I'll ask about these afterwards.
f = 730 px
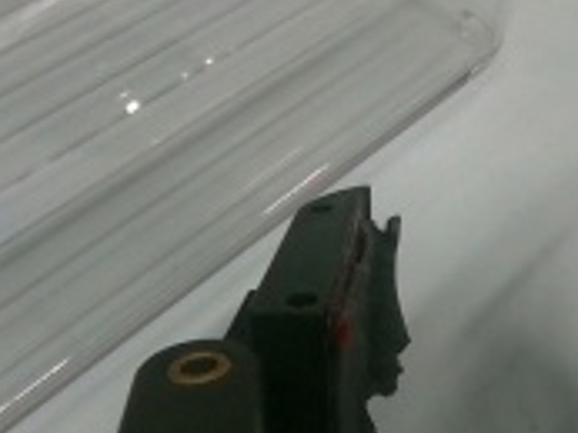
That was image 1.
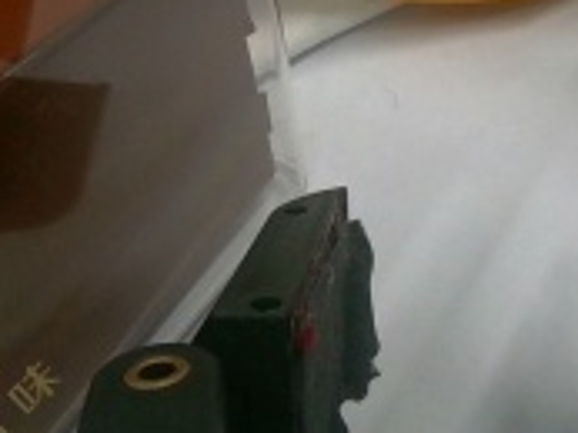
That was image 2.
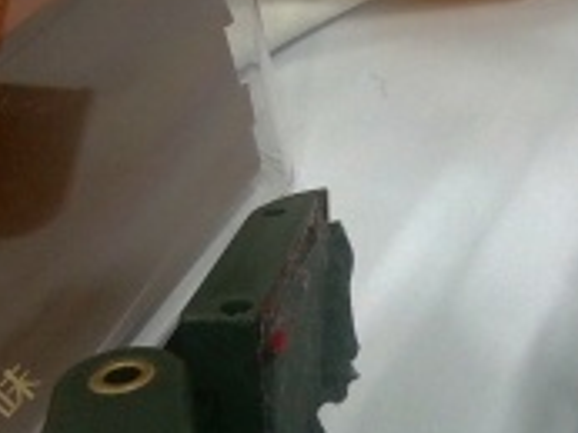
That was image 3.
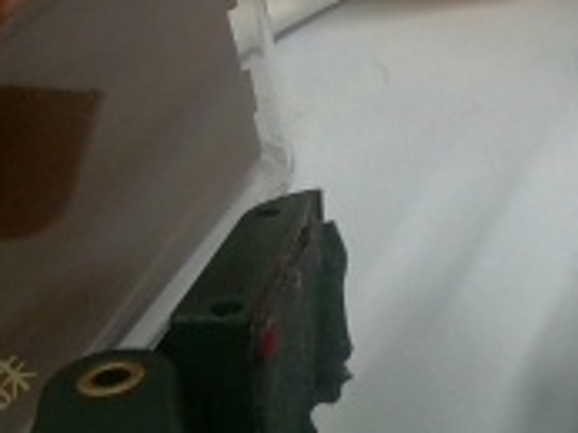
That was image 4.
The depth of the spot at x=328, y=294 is 9.1 centimeters.
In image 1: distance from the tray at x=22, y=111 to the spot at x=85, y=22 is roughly 2.7 centimeters
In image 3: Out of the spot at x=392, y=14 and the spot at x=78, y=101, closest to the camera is the spot at x=78, y=101.
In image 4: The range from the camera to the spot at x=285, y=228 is 8.4 centimeters.
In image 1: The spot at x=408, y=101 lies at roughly 14.6 centimeters from the camera.
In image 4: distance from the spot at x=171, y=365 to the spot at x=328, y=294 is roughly 2.7 centimeters
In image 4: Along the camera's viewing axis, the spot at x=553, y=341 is 11.8 centimeters out.
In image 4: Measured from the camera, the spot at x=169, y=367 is 6.7 centimeters away.
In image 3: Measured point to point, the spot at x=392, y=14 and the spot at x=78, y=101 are 10.0 centimeters apart.
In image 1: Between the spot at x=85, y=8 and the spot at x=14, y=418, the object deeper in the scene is the spot at x=85, y=8.
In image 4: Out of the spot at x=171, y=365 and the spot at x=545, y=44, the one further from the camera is the spot at x=545, y=44.
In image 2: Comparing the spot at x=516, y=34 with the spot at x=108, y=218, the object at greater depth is the spot at x=516, y=34.
